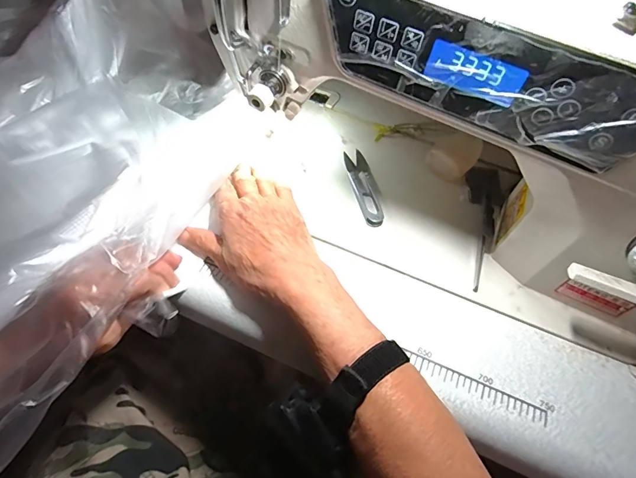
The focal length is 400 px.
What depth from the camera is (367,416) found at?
255mm

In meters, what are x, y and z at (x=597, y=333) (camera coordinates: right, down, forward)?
(0.240, 0.081, 0.347)

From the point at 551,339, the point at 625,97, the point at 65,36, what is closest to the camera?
the point at 625,97

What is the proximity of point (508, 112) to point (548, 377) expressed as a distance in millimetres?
214

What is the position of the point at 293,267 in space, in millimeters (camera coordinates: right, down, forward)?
(-19, 21, 308)

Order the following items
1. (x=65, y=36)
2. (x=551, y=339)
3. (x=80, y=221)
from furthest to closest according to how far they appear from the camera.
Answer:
1. (x=65, y=36)
2. (x=551, y=339)
3. (x=80, y=221)

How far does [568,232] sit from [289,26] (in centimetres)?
25.1

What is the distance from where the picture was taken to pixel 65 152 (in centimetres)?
32.8

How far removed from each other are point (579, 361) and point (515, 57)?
251 mm

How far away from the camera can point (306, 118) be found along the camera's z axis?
1.477 ft

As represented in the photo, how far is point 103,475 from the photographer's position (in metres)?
0.42

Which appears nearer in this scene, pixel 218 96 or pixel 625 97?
pixel 625 97

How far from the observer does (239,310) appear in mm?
336

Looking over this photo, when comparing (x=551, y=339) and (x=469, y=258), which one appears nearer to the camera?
(x=551, y=339)

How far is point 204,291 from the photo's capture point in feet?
1.12

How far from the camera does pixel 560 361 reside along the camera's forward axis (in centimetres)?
33.1

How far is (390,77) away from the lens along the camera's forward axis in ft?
0.87

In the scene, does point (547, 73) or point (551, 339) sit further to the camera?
point (551, 339)

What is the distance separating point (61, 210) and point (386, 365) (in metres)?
0.26

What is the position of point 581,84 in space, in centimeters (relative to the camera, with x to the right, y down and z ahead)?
(14.3, -8.4, 22.0)

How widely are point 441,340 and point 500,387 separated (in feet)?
0.18

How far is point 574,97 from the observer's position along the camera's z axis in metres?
0.23

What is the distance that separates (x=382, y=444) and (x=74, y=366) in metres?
0.20
